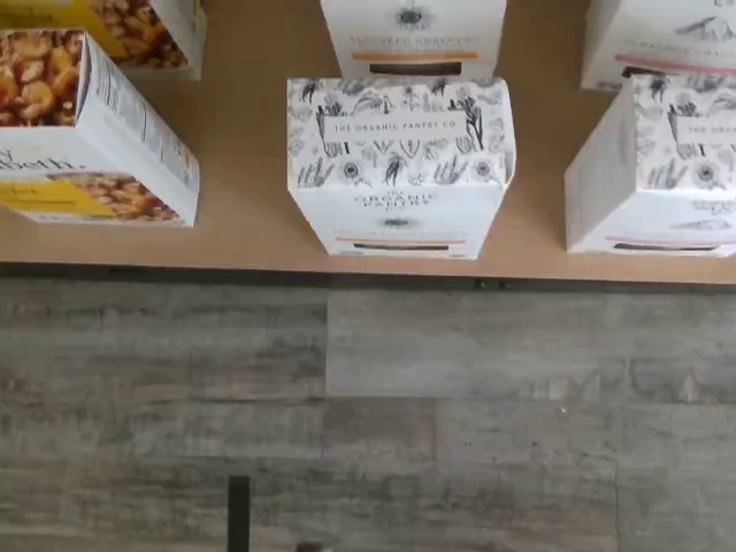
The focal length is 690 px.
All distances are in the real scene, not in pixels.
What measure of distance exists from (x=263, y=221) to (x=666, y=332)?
14.02 inches

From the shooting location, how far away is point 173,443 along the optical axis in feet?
2.00

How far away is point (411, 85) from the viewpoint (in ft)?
1.24

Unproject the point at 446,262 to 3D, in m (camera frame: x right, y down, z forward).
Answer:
(0.055, -0.021, 0.550)

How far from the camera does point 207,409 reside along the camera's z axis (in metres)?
0.61

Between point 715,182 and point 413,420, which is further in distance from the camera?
point 413,420

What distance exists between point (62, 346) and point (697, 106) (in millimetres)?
545

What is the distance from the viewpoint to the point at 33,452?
2.023 feet

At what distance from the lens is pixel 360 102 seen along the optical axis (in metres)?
0.38

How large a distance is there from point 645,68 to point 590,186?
119mm

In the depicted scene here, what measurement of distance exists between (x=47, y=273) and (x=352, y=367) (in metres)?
0.29

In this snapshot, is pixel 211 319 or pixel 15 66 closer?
pixel 15 66

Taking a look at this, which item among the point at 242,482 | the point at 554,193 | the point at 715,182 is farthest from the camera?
the point at 242,482

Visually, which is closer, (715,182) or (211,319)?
(715,182)

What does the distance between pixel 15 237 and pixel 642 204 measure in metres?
0.48

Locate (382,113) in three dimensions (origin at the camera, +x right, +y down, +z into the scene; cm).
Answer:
(0.2, -9.5, 37.6)

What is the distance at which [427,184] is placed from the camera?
0.38 metres

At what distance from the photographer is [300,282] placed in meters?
0.63

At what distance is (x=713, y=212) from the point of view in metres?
0.40

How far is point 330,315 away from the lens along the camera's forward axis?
0.62 meters

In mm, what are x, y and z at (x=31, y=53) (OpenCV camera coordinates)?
(-188, -127, 378)

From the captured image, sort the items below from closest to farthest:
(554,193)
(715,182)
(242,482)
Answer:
1. (715,182)
2. (554,193)
3. (242,482)

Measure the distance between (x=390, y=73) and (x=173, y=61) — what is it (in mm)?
173
